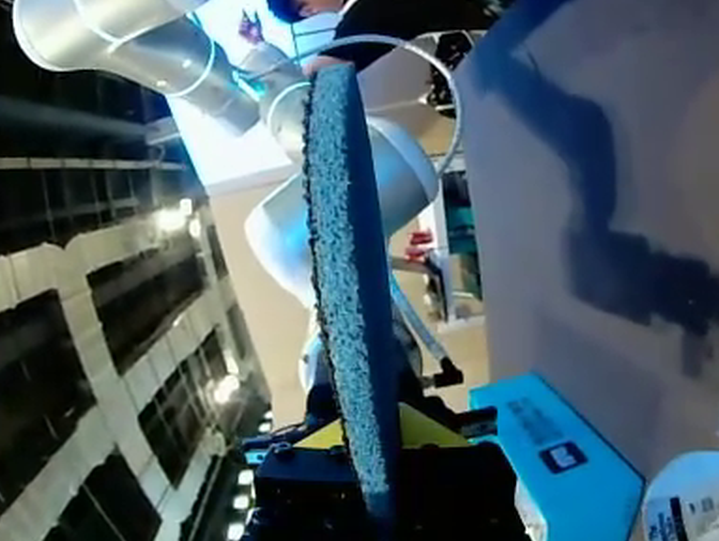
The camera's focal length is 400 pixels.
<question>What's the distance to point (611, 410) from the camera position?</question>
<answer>From the viewpoint of this photo, point (611, 410) is 42.7 centimetres away.</answer>
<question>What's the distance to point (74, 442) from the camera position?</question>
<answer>From the viewpoint of this photo, point (74, 442) is 316.1 centimetres away.</answer>
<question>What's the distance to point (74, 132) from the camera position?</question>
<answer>From the viewpoint of this photo, point (74, 132) is 388.6 centimetres away.</answer>
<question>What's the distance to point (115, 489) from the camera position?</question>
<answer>From the viewpoint of this photo, point (115, 489) is 346.9 centimetres away.</answer>
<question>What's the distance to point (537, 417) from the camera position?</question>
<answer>From the viewpoint of this photo, point (537, 417) is 55.2 centimetres away.</answer>
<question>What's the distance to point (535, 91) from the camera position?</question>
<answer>From the viewpoint of this photo, point (535, 91) is 49.0 centimetres away.</answer>
